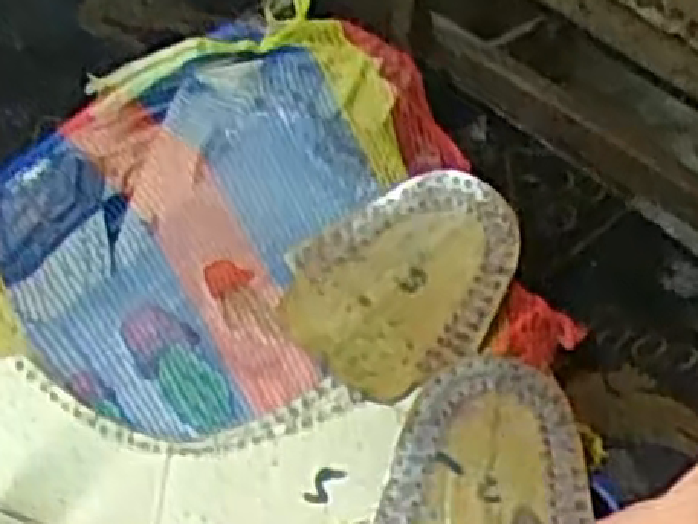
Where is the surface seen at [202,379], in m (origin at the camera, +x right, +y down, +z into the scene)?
(-0.059, 0.048, 0.491)

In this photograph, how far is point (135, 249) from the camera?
54.1cm

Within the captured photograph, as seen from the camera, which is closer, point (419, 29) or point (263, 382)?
point (263, 382)

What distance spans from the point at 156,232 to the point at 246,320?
7.0 centimetres

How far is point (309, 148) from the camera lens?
0.540m

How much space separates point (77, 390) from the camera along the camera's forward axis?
1.626ft

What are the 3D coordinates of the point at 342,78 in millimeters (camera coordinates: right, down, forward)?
(-3, -87, 573)

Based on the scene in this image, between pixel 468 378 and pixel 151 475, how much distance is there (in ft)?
0.428

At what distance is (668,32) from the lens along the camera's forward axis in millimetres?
1196

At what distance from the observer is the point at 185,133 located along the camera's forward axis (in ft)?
1.847

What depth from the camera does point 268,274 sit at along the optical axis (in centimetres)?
50.9

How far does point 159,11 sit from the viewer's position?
2.434 ft

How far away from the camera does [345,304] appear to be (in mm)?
496

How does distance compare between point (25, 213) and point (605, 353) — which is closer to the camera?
point (605, 353)

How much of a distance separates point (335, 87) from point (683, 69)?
2.313 feet

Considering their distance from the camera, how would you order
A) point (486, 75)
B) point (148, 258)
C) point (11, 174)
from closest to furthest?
point (148, 258) < point (11, 174) < point (486, 75)

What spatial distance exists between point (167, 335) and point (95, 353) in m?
0.030

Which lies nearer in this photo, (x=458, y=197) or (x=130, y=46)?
(x=458, y=197)

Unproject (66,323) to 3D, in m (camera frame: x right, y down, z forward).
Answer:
(-0.120, 0.026, 0.517)

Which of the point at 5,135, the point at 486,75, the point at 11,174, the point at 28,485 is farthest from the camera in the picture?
the point at 486,75

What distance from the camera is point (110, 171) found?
23.03 inches

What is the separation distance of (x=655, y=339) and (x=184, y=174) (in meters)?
0.224

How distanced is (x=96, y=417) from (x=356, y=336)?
0.356ft
